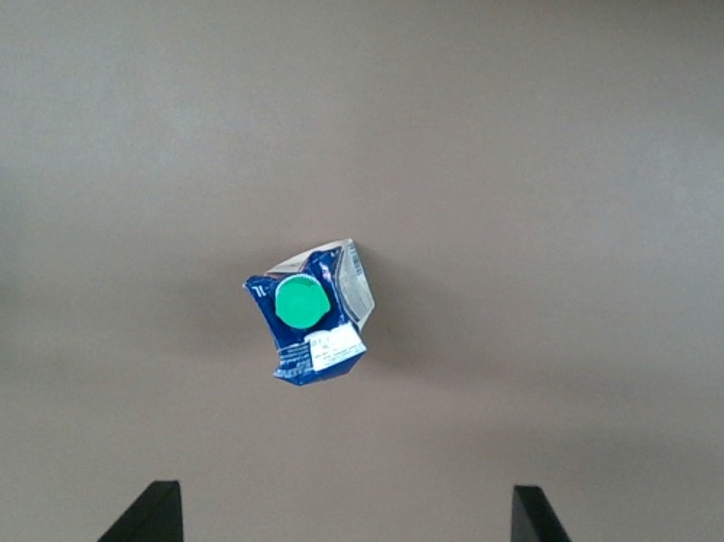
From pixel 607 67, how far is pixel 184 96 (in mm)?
398

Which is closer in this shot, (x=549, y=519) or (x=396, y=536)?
(x=549, y=519)

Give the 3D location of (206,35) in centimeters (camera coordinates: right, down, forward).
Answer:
(-14.3, -21.8, 53.5)

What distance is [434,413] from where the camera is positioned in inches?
21.85

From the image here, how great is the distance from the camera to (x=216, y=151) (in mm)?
543

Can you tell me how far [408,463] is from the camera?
0.560 m

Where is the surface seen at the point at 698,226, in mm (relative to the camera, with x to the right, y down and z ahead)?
(329, -43, 531)

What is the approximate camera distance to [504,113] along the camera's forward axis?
530 mm

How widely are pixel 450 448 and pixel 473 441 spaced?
2.5cm

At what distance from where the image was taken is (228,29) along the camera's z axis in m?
0.534

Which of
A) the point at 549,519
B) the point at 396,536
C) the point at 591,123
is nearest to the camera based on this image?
the point at 549,519

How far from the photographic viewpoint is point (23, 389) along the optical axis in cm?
56.8

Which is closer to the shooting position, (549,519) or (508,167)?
(549,519)

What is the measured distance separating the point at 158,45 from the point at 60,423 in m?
0.383

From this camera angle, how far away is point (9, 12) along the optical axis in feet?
1.775

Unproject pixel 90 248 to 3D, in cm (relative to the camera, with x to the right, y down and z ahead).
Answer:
(-26.2, -2.1, 55.5)

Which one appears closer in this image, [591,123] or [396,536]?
[591,123]

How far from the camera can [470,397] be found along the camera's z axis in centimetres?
55.2

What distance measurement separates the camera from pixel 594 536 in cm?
55.9

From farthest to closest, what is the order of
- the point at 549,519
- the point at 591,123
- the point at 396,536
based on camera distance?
the point at 396,536, the point at 591,123, the point at 549,519

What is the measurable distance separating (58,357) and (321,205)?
0.302 meters

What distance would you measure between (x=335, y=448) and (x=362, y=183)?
265 mm

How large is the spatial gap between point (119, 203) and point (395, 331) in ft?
0.958
